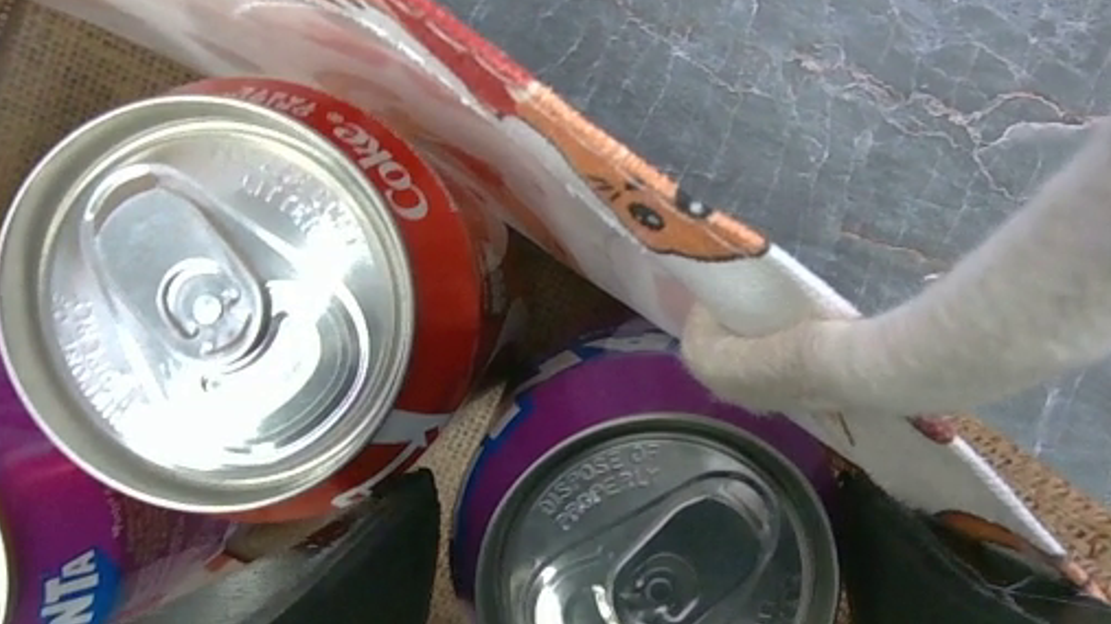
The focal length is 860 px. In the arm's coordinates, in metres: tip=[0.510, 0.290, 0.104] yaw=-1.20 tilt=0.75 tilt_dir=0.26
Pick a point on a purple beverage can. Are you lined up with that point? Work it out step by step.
Purple beverage can: pixel (658, 576)
Where the gripper would land if it went straight down: (635, 500)
Gap right in the picture ≈ 0.000 m
Gap up in the picture ≈ -0.004 m
Picture right, in the arm's axes = (cos(yaw), sin(yaw)) = (cos(-1.20), sin(-1.20)) = (0.362, -0.932)
Picture up, in the arm's axes = (-sin(yaw), cos(yaw)) = (0.932, 0.362)
Move = gap right × picture right + gap up × picture up = 0.000 × (0.362, -0.932) + (-0.004) × (0.932, 0.362) = (-0.004, -0.001) m
Goal = tip + move = (0.510, 0.290) + (-0.004, -0.001) = (0.506, 0.289) m
Distance to move = √((-0.004)² + (-0.001)²) = 0.004 m
Lined up (within 0.02 m)? 0.004 < 0.02, so yes
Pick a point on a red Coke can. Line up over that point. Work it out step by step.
Red Coke can: pixel (204, 287)
Where the gripper would land if it went straight down: (635, 500)
Gap right in the picture ≈ -0.060 m
Gap up in the picture ≈ 0.037 m
Picture right, in the arm's axes = (cos(yaw), sin(yaw)) = (cos(-1.20), sin(-1.20)) = (0.362, -0.932)
Picture up, in the arm's axes = (-sin(yaw), cos(yaw)) = (0.932, 0.362)
Move = gap right × picture right + gap up × picture up = -0.060 × (0.362, -0.932) + 0.037 × (0.932, 0.362) = (0.013, 0.069) m
Goal = tip + move = (0.510, 0.290) + (0.013, 0.069) = (0.523, 0.359) m
Distance to move = √(0.013² + 0.069²) = 0.070 m
Lined up before moving (within 0.02 m)? 0.070 ≥ 0.02, so no
